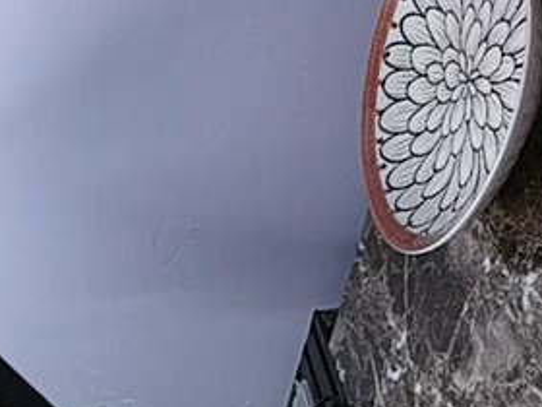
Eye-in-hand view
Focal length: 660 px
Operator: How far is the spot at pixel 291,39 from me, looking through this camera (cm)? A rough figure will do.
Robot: Around 52 cm
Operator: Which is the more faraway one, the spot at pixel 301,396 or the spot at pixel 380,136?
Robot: The spot at pixel 301,396
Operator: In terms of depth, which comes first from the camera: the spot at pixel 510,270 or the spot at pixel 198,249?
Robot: The spot at pixel 510,270
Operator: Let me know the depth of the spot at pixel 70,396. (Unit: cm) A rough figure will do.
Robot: Around 63 cm
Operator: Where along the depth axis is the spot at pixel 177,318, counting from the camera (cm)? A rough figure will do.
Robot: Around 61 cm
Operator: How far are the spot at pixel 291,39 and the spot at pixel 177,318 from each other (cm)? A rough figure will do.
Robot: Around 28 cm
